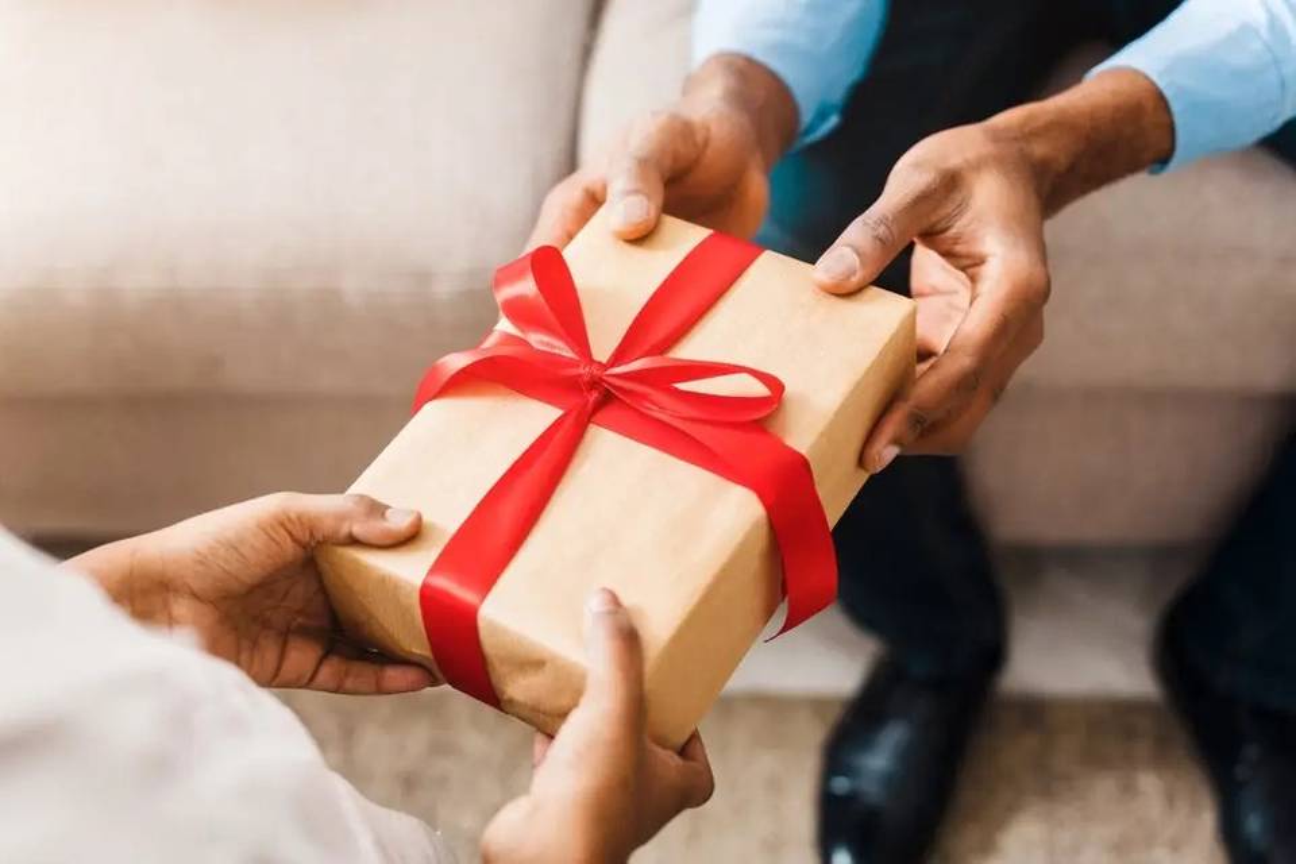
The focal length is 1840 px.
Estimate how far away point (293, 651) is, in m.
0.793
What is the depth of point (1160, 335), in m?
1.022
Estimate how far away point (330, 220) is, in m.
1.035
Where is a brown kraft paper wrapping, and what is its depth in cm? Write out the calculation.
Pixel: (633, 489)
Edge pixels: (394, 655), (905, 299)
Apparent size = sqrt((905 - 394)^2 + (655 - 299)^2) = 623 px
Physical size ≈ 25.0 cm
Distance from the camera = focal length * physical size / apparent size = 1840 * 25.0 / 623 = 73.8 cm
